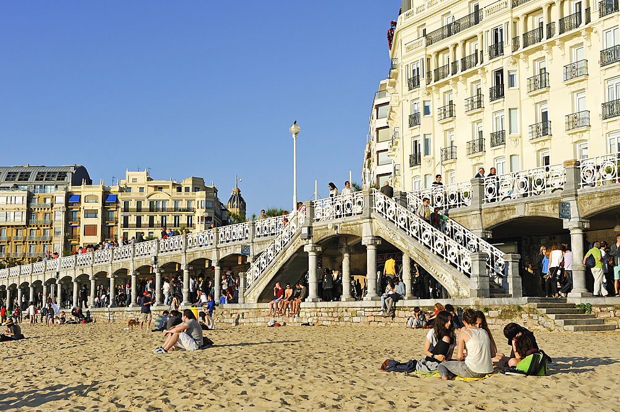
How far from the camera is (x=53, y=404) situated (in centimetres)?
945

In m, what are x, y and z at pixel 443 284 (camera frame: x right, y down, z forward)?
(3.82, 2.25, 19.58)

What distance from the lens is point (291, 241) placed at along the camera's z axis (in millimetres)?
25750

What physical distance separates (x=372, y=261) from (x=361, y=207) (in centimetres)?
211

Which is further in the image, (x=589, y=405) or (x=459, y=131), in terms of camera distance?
(x=459, y=131)

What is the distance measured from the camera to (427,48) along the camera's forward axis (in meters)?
43.7

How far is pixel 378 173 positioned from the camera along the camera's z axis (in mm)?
63219

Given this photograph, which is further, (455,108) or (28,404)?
(455,108)

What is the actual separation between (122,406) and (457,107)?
116ft

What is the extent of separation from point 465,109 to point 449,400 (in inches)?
1335

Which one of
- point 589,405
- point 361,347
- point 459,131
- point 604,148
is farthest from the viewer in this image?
point 459,131

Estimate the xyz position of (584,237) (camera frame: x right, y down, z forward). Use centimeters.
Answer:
(908, 104, 2262)

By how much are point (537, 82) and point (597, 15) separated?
4.47 meters

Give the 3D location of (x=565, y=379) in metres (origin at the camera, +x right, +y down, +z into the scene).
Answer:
(3.68, 2.51, 9.88)

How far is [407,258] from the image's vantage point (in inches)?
906

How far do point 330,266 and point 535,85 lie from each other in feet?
50.3

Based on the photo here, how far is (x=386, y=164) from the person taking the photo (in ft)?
209

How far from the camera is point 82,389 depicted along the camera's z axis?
10.4 meters

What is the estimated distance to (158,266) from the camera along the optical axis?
37312 millimetres

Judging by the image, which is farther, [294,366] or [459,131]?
[459,131]

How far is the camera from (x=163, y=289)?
36.7m

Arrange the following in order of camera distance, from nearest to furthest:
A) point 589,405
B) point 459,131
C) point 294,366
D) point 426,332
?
point 589,405, point 294,366, point 426,332, point 459,131

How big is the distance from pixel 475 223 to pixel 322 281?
7929 mm
